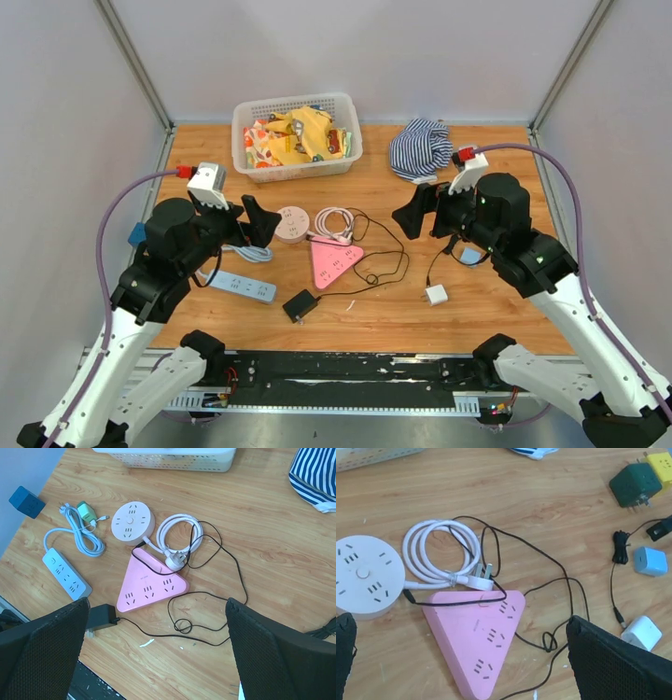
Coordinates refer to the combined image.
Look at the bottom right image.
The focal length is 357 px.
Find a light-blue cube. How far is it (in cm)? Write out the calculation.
Position in the image: (650, 561)
Edges: (633, 561), (667, 561)
Apparent size = 667 - 633 = 34 px
Physical size ≈ 5.4 cm
Distance = focal length × physical size / apparent size = 357 × 5.4 / 34 = 56.7 cm
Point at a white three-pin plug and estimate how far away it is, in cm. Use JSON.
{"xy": [479, 576], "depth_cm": 46.7}
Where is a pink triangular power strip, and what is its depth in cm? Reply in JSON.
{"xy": [479, 628], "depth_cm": 42.7}
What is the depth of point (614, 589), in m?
0.565
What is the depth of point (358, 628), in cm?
42.1
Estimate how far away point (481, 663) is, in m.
0.414
